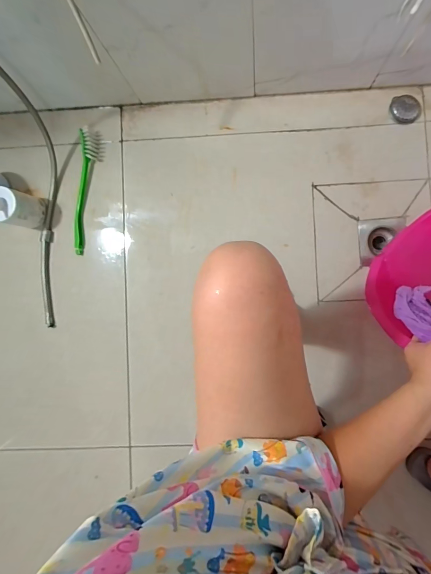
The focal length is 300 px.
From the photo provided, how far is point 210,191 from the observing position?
2.514 ft

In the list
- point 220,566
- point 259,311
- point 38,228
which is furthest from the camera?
point 38,228

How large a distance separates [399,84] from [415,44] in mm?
177

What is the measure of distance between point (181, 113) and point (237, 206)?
301 millimetres

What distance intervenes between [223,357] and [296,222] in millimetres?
558

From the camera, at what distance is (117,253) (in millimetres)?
836

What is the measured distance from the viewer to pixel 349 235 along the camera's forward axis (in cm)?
75.9

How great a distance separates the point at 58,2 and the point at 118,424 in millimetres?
1239

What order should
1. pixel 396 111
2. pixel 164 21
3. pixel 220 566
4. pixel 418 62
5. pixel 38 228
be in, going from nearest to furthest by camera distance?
pixel 220 566
pixel 164 21
pixel 418 62
pixel 396 111
pixel 38 228

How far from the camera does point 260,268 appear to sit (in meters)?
0.31

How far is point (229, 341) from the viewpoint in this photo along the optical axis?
30.7cm

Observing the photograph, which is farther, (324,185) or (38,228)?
(38,228)

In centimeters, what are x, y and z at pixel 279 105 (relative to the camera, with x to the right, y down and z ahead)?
(16.9, -48.4, 73.9)

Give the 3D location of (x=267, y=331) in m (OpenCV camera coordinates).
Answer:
(0.055, 0.043, 0.311)

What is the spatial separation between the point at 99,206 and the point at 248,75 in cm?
51.0

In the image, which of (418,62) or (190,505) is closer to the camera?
(190,505)

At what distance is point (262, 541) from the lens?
0.25 meters

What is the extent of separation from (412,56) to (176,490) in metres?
0.89

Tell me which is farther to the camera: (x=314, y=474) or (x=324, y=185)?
(x=324, y=185)

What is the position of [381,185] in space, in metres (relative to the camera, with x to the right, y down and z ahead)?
(0.447, -0.274, 0.747)

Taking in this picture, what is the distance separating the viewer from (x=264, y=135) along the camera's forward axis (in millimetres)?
755

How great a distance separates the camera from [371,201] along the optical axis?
0.75 metres

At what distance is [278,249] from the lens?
777mm
